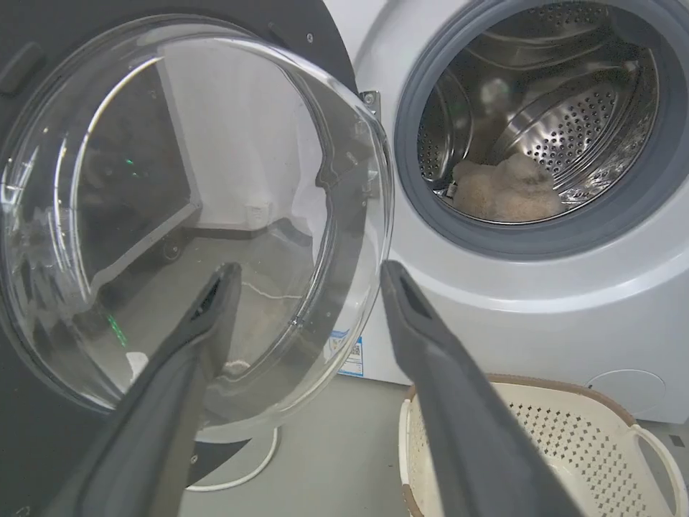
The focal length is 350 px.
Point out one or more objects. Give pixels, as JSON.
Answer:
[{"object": "bulging clear glass bowl", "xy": [188, 216]}]

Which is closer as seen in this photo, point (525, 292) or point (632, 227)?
point (632, 227)

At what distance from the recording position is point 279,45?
0.900ft

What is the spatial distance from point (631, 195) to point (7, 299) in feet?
2.06

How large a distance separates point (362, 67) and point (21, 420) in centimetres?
46.1

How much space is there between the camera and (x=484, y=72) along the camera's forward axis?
723mm

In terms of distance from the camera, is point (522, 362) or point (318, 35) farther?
point (522, 362)

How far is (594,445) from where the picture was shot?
1.719 ft

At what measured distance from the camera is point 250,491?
567mm

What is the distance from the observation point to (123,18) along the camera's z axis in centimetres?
18.1

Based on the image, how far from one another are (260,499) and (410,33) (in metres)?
0.70

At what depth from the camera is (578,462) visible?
55.1 centimetres

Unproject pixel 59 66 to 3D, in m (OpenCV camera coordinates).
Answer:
(-0.148, -0.100, 0.163)

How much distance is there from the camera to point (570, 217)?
52.5cm

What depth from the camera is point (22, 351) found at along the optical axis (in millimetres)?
176

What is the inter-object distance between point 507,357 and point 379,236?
15.98 inches

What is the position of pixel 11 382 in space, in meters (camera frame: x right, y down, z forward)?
(-0.184, 0.069, 0.174)

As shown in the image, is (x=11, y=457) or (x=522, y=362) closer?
(x=11, y=457)
